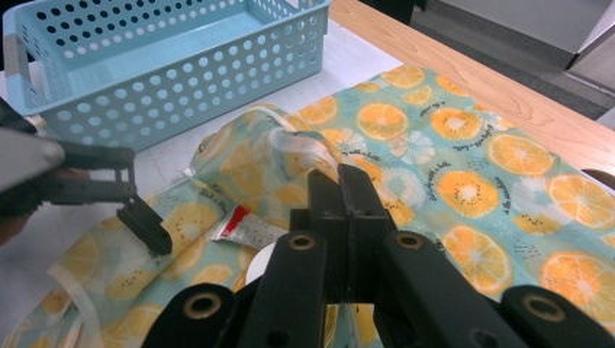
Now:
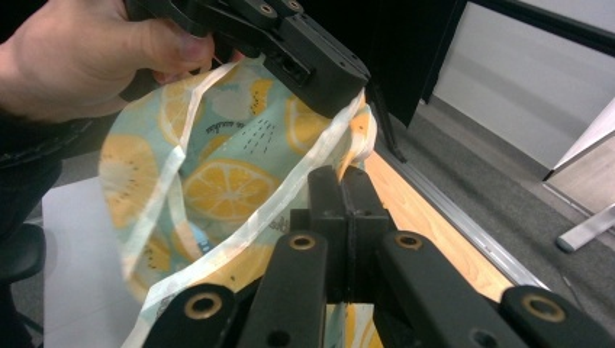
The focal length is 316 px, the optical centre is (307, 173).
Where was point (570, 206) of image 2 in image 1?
[600, 92]
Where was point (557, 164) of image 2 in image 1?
[582, 47]
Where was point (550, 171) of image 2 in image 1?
[574, 56]
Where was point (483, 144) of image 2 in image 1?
[492, 42]
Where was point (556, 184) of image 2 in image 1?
[581, 71]
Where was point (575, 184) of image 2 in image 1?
[602, 68]
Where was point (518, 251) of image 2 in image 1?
hidden
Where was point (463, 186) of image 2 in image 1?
hidden
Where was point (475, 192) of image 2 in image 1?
hidden
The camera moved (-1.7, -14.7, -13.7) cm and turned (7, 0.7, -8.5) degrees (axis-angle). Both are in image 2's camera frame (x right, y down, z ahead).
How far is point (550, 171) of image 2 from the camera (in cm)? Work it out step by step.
In image 1: (574, 56)
Lens distortion: small
With the camera's turn undone = (574, 56) rotated by (-7, -0.7, 8.5) degrees = (571, 137)
Disparity in y = 137 - 171 = -34 px
Pixels from centre = 137 - 173 = -36 px
Depth = (focal length * move down - pixels from centre * move ahead) / disparity = (316 * (-14.7) - (-36) * (-13.7)) / (-34) = (-4645.2 - 493.2) / (-34) = -5138.4 / (-34) = 151.1 cm
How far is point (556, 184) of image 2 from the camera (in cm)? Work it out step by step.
In image 1: (581, 71)
Lens distortion: small
With the camera's turn undone = (581, 71) rotated by (-7, -0.7, 8.5) degrees = (577, 152)
Disparity in y = 152 - 184 = -32 px
Pixels from centre = 152 - 173 = -21 px
Depth = (focal length * move down - pixels from centre * move ahead) / disparity = (316 * (-14.7) - (-21) * (-13.7)) / (-32) = (-4645.2 - 287.7) / (-32) = -4932.9 / (-32) = 154.2 cm
